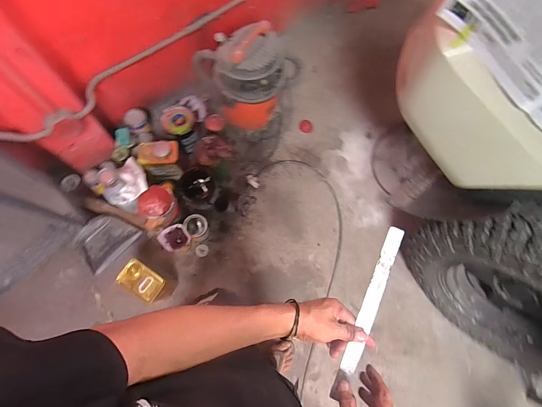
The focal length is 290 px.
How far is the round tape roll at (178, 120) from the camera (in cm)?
139.1
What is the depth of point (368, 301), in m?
0.47
